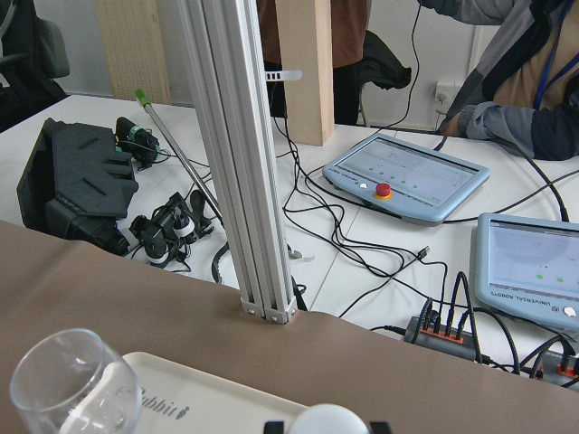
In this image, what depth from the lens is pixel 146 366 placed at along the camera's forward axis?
0.51 metres

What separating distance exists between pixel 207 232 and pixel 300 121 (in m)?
0.40

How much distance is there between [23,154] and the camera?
47.28 inches

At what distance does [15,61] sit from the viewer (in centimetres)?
222.7

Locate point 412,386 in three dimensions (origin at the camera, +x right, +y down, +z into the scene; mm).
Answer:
(133, 188, 459)

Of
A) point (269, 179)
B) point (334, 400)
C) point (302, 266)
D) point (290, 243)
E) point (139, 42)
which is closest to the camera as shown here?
point (269, 179)

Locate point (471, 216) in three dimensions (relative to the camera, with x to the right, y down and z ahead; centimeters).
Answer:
(35.6, 0.2, 82.3)

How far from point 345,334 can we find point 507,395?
0.18m

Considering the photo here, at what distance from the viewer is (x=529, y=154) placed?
37.79 inches

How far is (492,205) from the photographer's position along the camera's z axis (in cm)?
84.1

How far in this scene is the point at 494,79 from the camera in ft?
3.77

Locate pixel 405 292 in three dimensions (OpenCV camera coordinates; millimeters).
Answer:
(191, 127, 694)

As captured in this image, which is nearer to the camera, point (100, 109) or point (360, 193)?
point (360, 193)

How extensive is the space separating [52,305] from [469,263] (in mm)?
671

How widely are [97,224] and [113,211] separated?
3.8cm

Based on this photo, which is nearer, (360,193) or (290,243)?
(290,243)

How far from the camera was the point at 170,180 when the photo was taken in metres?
1.03

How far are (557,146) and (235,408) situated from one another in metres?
0.88

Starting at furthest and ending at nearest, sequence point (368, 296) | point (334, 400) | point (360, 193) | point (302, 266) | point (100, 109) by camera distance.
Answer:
point (100, 109)
point (360, 193)
point (302, 266)
point (368, 296)
point (334, 400)

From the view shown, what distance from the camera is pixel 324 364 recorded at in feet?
1.60

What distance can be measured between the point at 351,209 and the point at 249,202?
0.48m

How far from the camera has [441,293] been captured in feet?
2.25

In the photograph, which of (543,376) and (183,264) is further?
(183,264)
